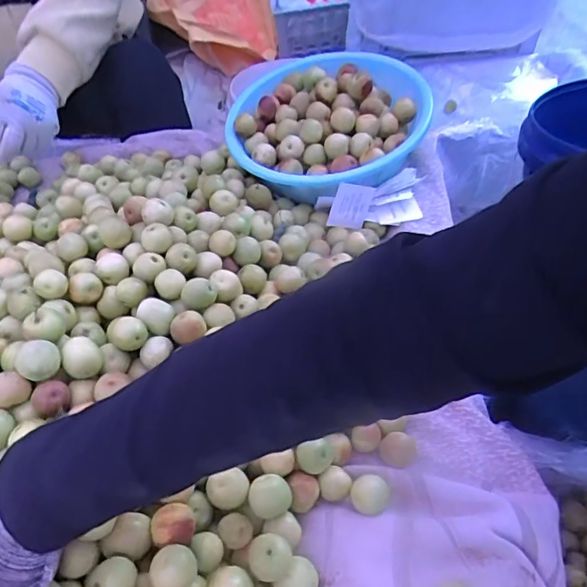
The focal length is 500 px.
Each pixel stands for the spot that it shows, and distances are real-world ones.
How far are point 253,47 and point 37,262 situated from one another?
5.258 ft

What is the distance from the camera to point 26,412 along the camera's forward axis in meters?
0.393

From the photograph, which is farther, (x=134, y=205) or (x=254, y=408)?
(x=134, y=205)

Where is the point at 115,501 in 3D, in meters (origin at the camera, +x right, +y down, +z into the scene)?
(-0.095, 0.111, 0.267)

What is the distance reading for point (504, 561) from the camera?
14.90 inches

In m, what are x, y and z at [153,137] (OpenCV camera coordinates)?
(-0.229, -0.255, 0.818)

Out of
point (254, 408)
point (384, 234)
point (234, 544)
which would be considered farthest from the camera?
point (384, 234)

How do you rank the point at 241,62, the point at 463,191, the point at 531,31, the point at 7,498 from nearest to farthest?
the point at 7,498, the point at 463,191, the point at 531,31, the point at 241,62

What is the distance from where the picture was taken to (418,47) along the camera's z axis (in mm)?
1380

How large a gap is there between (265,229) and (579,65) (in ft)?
4.355

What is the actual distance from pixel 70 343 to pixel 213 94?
4.940 feet

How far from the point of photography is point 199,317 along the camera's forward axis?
44.8 centimetres

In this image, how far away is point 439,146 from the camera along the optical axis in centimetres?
117.1

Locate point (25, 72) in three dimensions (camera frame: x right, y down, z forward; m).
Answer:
(-0.358, -0.296, 0.672)

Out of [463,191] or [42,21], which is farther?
[463,191]

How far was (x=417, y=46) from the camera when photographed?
1.390m

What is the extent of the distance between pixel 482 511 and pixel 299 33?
207.1 centimetres

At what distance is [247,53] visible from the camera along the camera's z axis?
183.7 cm

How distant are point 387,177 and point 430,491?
0.410 meters

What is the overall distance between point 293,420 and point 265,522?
0.563 feet

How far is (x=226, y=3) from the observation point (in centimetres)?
181.8

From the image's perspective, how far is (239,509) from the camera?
15.36 inches
